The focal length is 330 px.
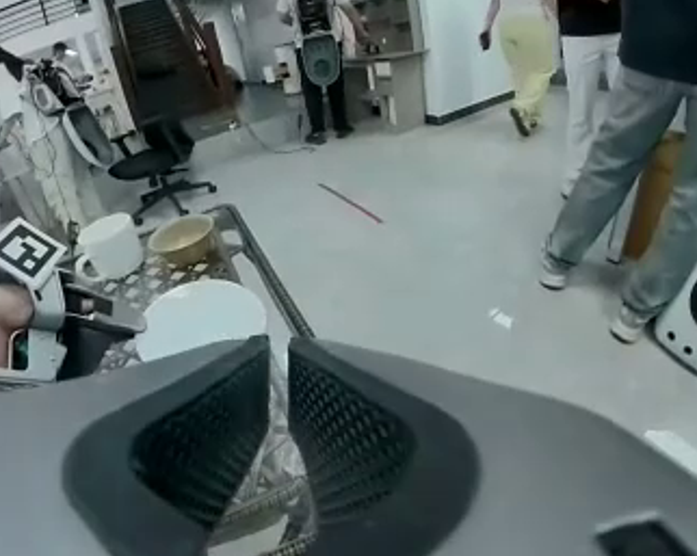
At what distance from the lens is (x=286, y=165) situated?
8.450 feet

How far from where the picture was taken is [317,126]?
2.876 meters

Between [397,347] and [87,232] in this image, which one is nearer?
[87,232]

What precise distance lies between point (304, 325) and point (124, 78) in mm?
4983

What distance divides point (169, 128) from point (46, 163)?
0.819m

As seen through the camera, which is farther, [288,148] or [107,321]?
[288,148]

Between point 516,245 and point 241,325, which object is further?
point 516,245

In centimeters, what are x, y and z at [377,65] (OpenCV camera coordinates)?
(32.7, -183.0, 249.8)

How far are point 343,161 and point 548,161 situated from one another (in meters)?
1.515

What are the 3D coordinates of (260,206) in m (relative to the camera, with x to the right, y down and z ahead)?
(-0.576, -0.462, 2.078)

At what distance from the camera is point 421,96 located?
272.0cm

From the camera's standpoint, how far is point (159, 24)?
192.54 inches

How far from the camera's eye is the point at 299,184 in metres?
2.264

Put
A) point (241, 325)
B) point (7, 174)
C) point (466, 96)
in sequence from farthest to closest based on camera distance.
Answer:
point (466, 96), point (7, 174), point (241, 325)

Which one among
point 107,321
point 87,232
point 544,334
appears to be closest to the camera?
point 107,321

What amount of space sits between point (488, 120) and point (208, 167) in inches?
107.65

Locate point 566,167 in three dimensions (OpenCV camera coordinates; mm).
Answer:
(1249, -540, 1665)

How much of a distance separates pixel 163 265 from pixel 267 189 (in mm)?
1872

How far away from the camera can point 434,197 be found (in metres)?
1.912

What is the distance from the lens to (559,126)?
250.4cm

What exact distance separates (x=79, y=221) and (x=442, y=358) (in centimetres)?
205.4

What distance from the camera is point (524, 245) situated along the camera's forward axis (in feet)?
4.889

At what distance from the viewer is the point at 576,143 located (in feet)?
4.979
